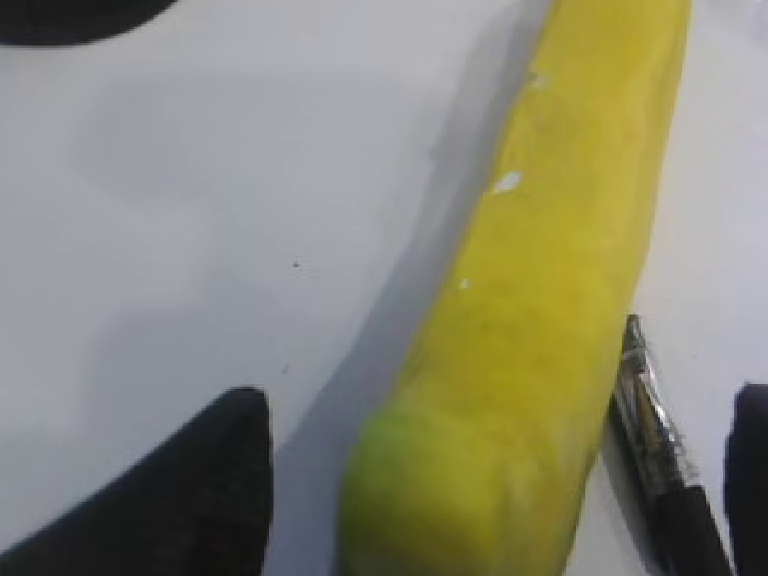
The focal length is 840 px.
What's the offset between my fingertips and the pen at pixel (686,542), per axis of my own frame, in mm? Use a full sentence. The end effector reaches the pen at pixel (686,542) with its fingertips after moving 37 millimeters to the right, 44 millimeters down and 30 millimeters forward.
